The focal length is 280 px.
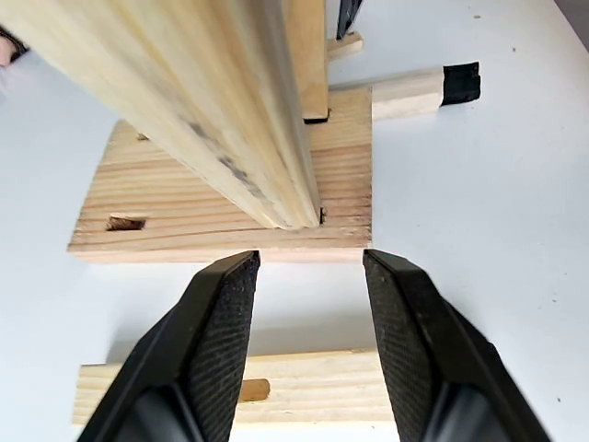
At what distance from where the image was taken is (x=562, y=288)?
16.4 cm

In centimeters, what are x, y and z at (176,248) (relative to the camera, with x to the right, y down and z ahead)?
(-9.1, 0.7, 20.1)

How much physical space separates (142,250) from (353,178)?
164 millimetres

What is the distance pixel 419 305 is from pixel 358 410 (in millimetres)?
118

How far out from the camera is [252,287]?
9.2 centimetres

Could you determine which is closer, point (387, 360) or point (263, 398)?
point (387, 360)

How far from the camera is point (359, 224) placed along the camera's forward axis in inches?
7.18

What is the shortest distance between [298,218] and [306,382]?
97 mm

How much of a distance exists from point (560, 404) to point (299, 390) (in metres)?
0.135

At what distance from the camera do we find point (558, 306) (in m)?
0.160

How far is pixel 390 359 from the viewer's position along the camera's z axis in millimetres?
74

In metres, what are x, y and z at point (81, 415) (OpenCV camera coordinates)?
(-0.147, 0.117, 0.183)

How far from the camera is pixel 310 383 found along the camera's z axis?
163 millimetres

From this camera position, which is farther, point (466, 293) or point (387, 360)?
point (466, 293)

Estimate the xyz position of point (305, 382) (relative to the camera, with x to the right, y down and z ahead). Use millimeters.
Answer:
(1, 84, 164)

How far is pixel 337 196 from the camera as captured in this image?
194mm

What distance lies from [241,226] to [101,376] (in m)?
0.140

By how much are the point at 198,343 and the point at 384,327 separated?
0.049m

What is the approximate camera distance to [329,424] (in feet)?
0.499

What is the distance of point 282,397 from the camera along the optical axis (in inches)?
6.40
